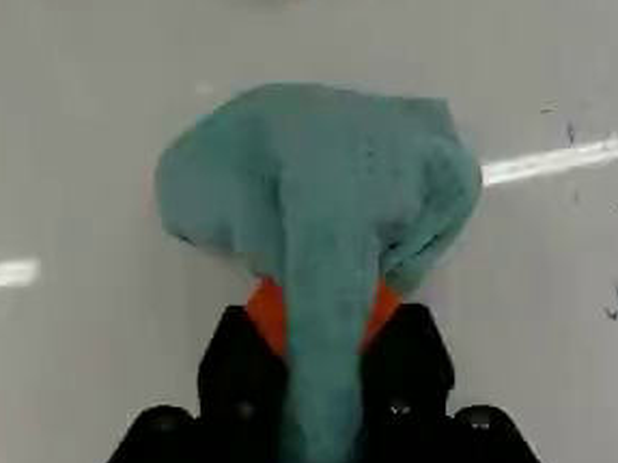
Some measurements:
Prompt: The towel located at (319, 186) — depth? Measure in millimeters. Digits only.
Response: 139

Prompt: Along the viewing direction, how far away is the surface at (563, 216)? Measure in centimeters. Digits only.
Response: 27.5

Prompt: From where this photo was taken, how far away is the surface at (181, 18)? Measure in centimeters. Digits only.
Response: 33.3

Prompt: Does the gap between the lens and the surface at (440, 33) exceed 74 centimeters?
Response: nope

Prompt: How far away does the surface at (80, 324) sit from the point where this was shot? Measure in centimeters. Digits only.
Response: 26.0

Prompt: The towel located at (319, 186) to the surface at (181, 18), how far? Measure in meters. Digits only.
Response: 0.249

